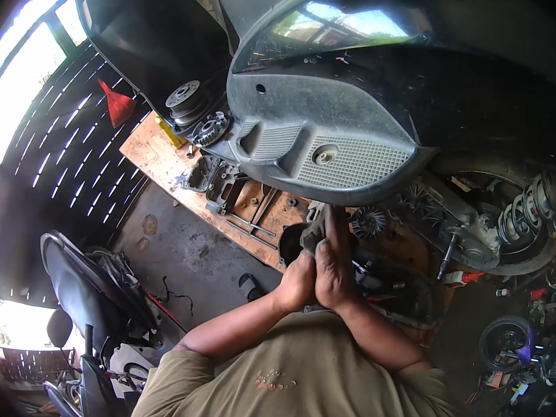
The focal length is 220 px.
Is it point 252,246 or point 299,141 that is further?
point 252,246

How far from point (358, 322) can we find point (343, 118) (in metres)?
0.284

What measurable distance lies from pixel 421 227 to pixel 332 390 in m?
0.387

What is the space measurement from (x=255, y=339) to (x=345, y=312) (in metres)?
0.152

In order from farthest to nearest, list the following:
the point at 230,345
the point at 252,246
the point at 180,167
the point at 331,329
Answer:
the point at 180,167
the point at 252,246
the point at 331,329
the point at 230,345

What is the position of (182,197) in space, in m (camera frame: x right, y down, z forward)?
(-0.353, -0.041, 0.739)

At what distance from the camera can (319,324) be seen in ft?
1.143

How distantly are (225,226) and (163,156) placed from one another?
470 mm

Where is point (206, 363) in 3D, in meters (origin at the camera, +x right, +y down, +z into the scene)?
(-0.119, 0.250, 0.266)

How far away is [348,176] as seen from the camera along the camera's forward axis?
0.186 metres

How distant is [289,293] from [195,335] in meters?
0.194

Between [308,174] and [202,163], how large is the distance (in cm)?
62.1

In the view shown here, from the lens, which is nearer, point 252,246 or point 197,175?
point 252,246

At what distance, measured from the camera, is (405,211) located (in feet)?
1.368

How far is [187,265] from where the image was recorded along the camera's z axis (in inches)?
53.89

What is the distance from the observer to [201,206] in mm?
700

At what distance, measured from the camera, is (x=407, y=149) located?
152 mm

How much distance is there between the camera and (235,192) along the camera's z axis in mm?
708

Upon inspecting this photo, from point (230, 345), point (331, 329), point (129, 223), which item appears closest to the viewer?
point (230, 345)

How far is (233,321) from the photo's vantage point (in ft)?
1.002

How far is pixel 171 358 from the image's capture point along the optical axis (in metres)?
0.246

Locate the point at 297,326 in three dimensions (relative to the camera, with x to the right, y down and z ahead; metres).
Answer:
(0.034, 0.212, 0.344)
